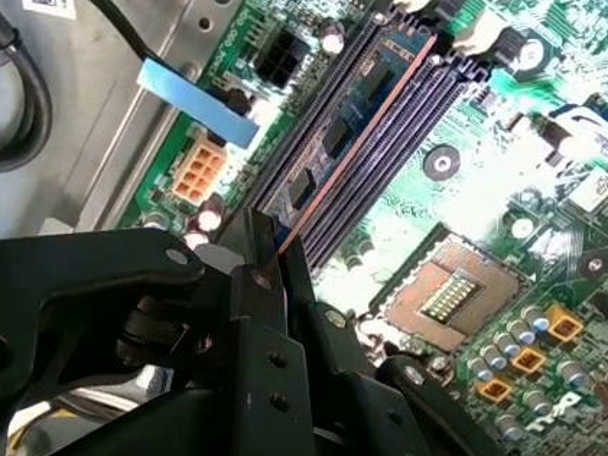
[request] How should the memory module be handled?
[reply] Hold it by its edges, avoiding the contacts.
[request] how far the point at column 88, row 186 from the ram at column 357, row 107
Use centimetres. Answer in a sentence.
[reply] The actual distance between the point at column 88, row 186 and the ram at column 357, row 107 is close to 10 centimeters.
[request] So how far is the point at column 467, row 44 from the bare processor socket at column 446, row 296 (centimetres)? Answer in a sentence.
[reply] distance from the point at column 467, row 44 to the bare processor socket at column 446, row 296 is roughly 10 centimeters
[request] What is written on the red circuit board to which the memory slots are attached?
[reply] The circuit board is green, not red.
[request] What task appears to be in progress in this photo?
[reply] The gripper appears to be inserting a memory module into a motherboard or removing it.
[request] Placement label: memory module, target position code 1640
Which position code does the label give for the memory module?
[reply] The label gives position code 1640 for the memory module.
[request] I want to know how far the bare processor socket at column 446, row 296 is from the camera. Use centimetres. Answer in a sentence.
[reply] The bare processor socket at column 446, row 296 lies at roughly 22 centimeters from the camera.
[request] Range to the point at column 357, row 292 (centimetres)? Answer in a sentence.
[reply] The camera is separated from the point at column 357, row 292 by 21 centimeters.
